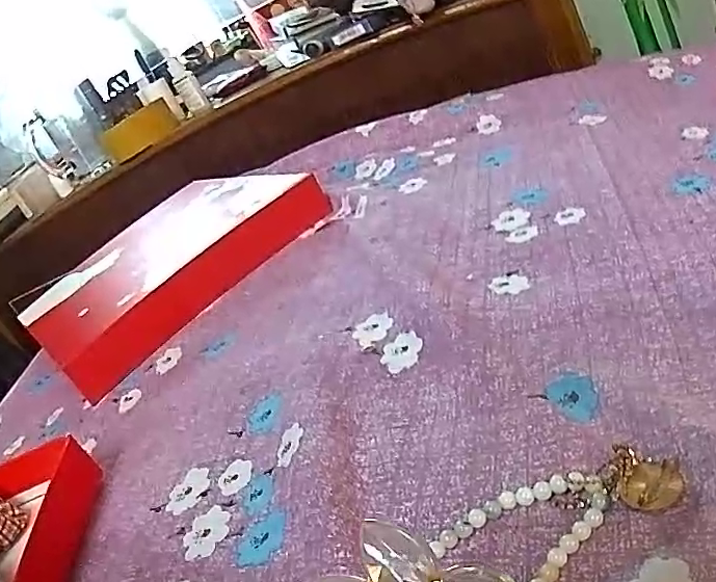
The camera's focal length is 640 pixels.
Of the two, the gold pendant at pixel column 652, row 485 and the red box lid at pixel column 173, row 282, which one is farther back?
The red box lid

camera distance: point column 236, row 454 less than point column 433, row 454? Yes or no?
No

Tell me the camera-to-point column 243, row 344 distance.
371 mm

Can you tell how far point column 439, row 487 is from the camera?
208 mm

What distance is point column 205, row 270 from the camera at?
450 mm

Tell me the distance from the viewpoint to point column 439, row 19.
698 mm

